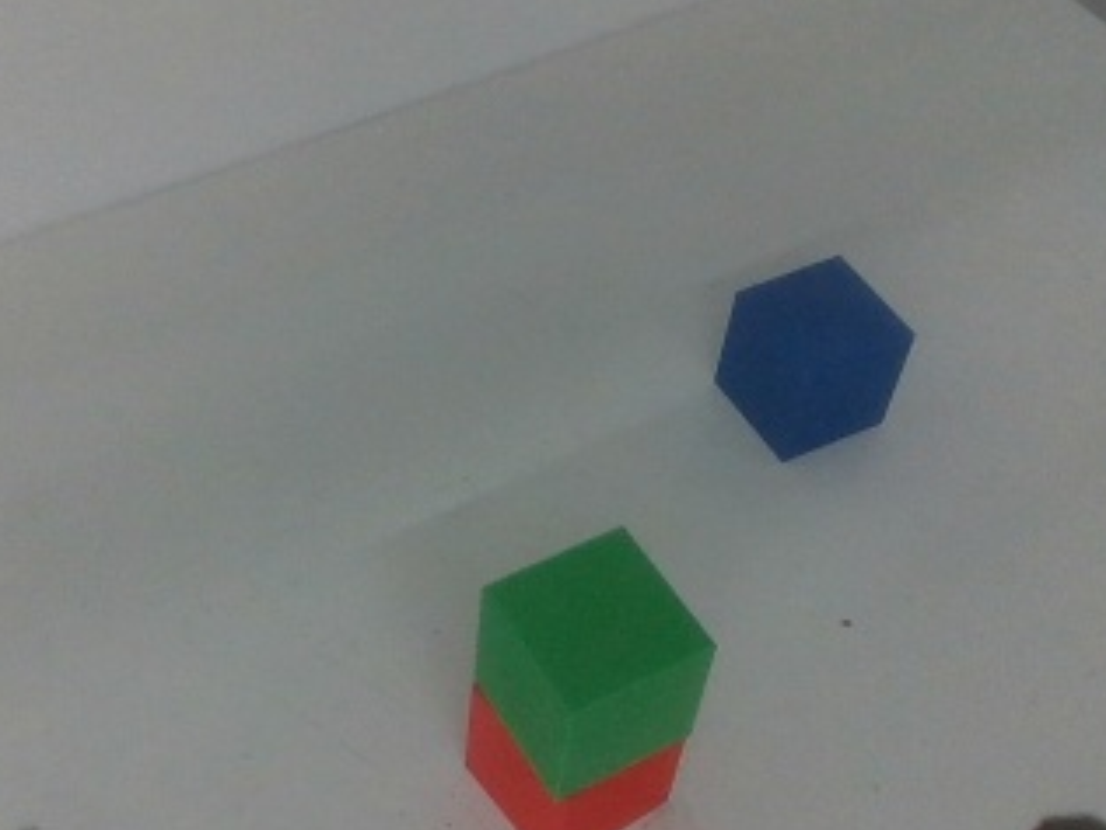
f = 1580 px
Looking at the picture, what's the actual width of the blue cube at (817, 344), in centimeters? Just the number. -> 6.8
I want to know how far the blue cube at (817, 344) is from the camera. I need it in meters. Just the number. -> 0.610
